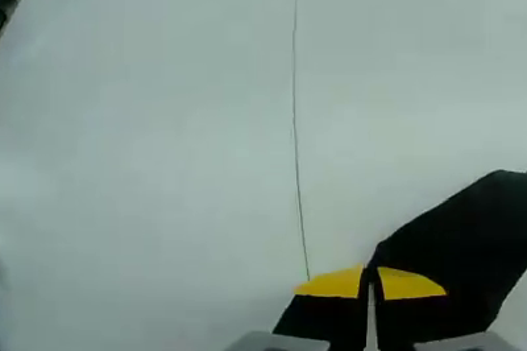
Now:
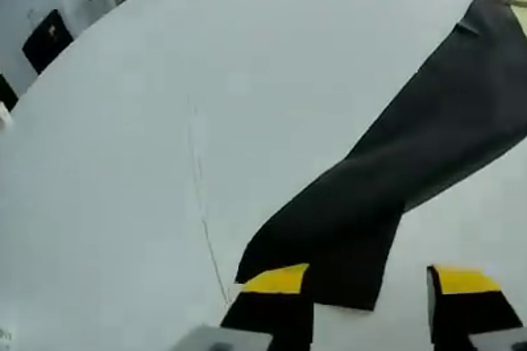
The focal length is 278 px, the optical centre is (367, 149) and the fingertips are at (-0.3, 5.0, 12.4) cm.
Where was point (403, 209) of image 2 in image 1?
out of view
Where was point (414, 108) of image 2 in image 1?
out of view
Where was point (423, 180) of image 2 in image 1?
out of view
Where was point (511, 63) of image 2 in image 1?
out of view
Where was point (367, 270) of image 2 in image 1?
[488, 299]
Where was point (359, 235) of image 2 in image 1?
[491, 253]
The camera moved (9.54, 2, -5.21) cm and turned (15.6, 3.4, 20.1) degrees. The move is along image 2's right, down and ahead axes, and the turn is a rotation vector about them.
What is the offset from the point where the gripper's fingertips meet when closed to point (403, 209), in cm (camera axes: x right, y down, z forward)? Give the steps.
In image 1: out of view, so can't triangulate
Depth by eye ≈ 17.4 cm
Right of the camera = (x - centre x) * depth / focal length = (403 - 367) * 17.4 / 278 = 2.3 cm
Down from the camera = (y - centre y) * depth / focal length = (209 - 149) * 17.4 / 278 = 3.8 cm
Offset = (right, down, depth) - fingertips = (2.3, 3.8, 17.4) - (-0.3, 5.0, 12.4) = (2.6, -1.2, 5.0) cm
If I closed now, would that point be between the fingertips? no
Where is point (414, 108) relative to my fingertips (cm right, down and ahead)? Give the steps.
In image 1: out of view, so can't triangulate
Depth by eye ≈ 22.0 cm
Right of the camera = (x - centre x) * depth / focal length = (414 - 367) * 22.0 / 278 = 3.7 cm
Down from the camera = (y - centre y) * depth / focal length = (108 - 149) * 22.0 / 278 = -3.2 cm
Offset = (right, down, depth) - fingertips = (3.7, -3.2, 22.0) - (-0.3, 5.0, 12.4) = (4.0, -8.2, 9.6) cm
If I closed now, would that point be between the fingertips? no
